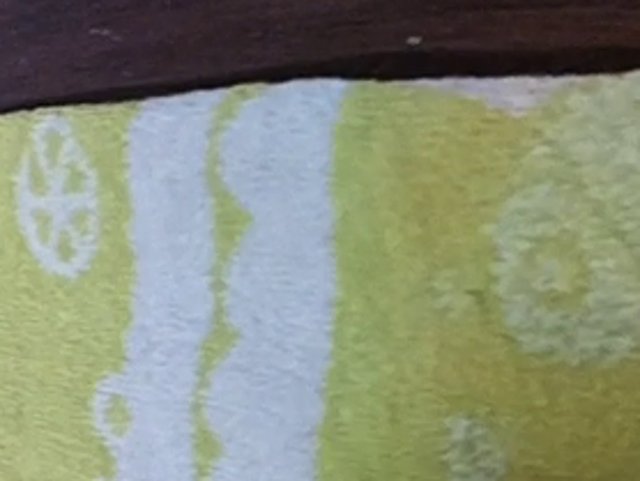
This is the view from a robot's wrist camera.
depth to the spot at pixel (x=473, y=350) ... 10.6 cm
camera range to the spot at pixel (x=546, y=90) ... 10.0 cm
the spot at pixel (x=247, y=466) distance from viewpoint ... 13.0 cm
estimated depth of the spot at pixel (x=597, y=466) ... 9.6 cm
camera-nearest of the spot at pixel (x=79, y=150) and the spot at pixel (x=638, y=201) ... the spot at pixel (x=638, y=201)
